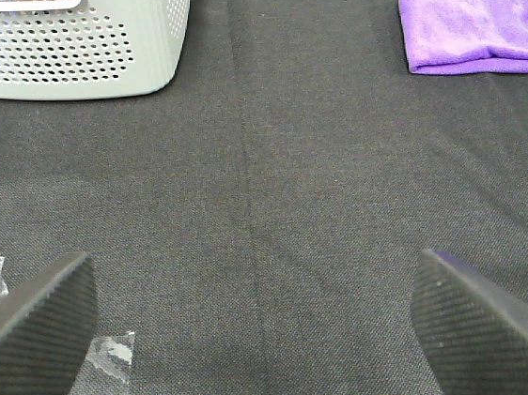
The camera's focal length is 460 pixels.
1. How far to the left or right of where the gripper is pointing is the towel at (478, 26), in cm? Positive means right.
22.9
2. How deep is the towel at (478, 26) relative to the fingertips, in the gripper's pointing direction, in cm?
38.1
